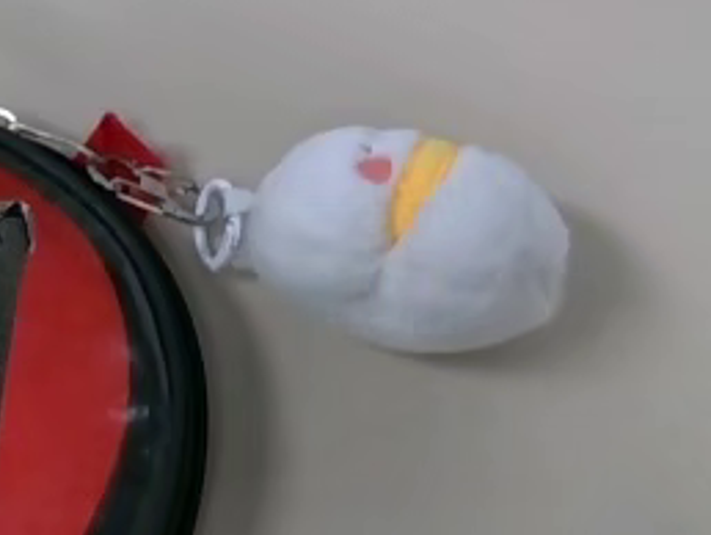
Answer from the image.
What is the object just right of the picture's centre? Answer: A white plush charm
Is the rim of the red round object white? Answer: No, it's black.
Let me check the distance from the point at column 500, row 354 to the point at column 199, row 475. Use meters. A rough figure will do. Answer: In the real scene, the point at column 500, row 354 and the point at column 199, row 475 are separated by 0.07 m, point to point.
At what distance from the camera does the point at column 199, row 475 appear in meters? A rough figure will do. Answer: Seen from the camera, the point at column 199, row 475 lies at a depth of 0.22 m.
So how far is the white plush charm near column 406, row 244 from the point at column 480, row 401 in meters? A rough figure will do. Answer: distance from the white plush charm near column 406, row 244 to the point at column 480, row 401 is roughly 0.04 m
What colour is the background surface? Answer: The surface is a plain light grey-beige.
